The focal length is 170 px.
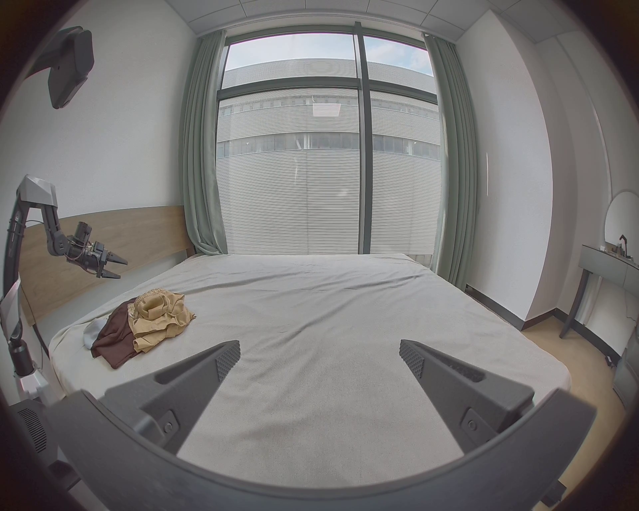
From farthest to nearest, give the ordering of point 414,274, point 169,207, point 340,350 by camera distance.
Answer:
point 169,207
point 414,274
point 340,350

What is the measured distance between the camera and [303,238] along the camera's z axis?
1599 mm

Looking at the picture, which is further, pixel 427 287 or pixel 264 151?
pixel 264 151

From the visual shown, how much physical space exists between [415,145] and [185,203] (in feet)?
6.97

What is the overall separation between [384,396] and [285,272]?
85.6 cm

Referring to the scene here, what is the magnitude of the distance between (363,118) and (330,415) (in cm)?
183.2

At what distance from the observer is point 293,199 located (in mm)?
1515

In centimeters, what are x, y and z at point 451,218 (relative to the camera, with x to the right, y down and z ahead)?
(120.0, -33.8, 130.4)

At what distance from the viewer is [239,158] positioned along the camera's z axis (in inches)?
55.05

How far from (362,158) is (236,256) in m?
1.40

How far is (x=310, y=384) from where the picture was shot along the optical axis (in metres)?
0.34

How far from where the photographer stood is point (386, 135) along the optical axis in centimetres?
127.6

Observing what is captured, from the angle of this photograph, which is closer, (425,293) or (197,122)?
(425,293)

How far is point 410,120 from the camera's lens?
1234mm

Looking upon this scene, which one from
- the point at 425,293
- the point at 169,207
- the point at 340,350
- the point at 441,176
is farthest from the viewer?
the point at 441,176

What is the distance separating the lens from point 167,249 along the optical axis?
3.583 ft

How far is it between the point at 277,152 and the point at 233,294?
1299 mm

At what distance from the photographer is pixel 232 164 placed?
1.41 metres

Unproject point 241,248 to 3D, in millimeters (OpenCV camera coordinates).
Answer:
(-756, -76, 1596)

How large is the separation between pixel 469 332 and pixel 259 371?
675 millimetres

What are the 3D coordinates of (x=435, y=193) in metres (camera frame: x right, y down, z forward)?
(1.091, -0.587, 1.374)

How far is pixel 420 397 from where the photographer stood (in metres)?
0.28

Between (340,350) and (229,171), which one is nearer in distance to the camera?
(340,350)
